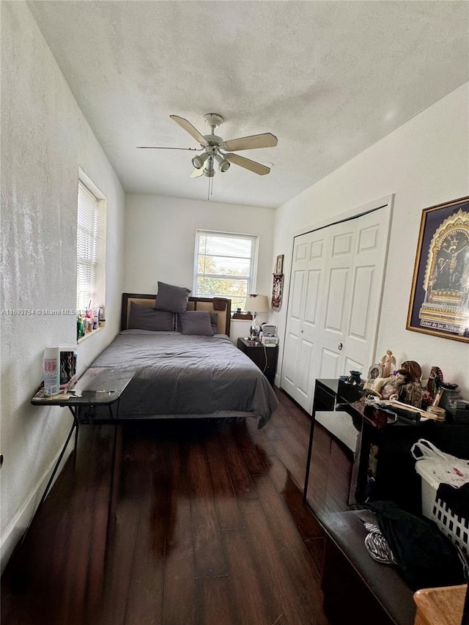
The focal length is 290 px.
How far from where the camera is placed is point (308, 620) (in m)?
1.18

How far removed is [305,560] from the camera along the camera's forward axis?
1447mm

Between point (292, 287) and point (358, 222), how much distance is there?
1411 millimetres

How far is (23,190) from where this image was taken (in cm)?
135

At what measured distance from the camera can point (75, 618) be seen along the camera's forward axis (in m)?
1.14

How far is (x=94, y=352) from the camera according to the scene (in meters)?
2.72

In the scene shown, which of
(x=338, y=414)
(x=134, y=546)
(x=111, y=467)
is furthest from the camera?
(x=338, y=414)

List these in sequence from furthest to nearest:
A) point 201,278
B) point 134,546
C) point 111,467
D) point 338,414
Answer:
1. point 201,278
2. point 338,414
3. point 111,467
4. point 134,546

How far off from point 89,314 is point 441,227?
285 cm

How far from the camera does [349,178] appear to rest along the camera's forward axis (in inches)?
102

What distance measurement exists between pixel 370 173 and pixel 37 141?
2292 millimetres

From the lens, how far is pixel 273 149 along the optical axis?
98.1 inches

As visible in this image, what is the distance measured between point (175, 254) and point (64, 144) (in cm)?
259

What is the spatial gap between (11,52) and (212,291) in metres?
3.50

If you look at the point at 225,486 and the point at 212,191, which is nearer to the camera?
the point at 225,486

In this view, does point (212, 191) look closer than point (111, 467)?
No

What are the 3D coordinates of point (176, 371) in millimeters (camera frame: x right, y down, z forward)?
(-497, 501, 2438)

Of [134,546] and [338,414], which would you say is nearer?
[134,546]

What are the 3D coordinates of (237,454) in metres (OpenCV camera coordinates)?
(0.02, 1.15, 2.31)

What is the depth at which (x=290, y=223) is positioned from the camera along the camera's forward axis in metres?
3.92

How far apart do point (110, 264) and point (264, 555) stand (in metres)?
3.04

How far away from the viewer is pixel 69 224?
1970 mm

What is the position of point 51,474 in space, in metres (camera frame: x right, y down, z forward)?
(-1.14, 1.01, 1.79)
